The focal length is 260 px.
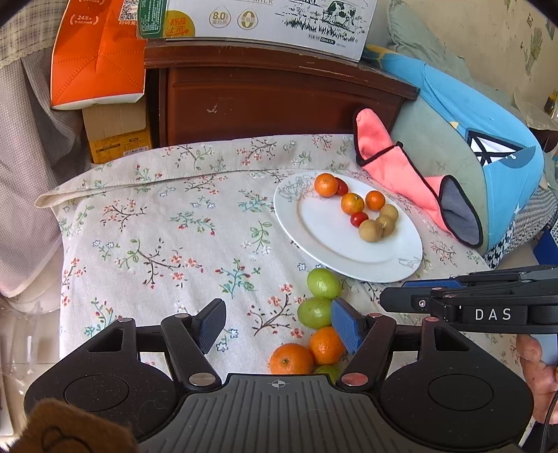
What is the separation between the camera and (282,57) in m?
0.284

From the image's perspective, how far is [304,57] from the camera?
11.52 inches

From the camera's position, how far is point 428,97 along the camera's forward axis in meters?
0.395

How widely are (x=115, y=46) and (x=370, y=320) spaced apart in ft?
1.544

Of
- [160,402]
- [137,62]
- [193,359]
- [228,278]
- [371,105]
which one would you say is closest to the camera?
[160,402]

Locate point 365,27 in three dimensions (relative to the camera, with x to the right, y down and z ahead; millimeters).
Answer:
(154, -385, 331)

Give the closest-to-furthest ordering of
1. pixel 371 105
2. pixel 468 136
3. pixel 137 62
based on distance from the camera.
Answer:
1. pixel 137 62
2. pixel 468 136
3. pixel 371 105

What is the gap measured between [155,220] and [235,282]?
118mm

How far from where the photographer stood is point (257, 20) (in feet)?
0.901

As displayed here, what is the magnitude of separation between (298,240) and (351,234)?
0.082 m

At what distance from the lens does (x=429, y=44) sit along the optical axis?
55.6 centimetres

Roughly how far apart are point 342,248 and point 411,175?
246mm

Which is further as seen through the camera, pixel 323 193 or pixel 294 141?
pixel 294 141

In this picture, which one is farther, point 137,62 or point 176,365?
point 137,62

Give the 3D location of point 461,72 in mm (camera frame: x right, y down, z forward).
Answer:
(736, -684, 692)

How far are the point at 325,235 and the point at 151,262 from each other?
0.190 meters

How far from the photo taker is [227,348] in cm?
19.3

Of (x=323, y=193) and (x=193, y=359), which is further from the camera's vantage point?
(x=323, y=193)

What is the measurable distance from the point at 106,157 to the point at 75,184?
19.5cm

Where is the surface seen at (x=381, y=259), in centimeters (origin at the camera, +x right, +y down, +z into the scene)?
(11.8, 2.1, 28.6)

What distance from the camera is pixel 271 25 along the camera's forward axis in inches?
11.38

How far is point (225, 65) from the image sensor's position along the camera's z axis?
0.874ft

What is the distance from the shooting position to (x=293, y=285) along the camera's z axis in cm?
24.6
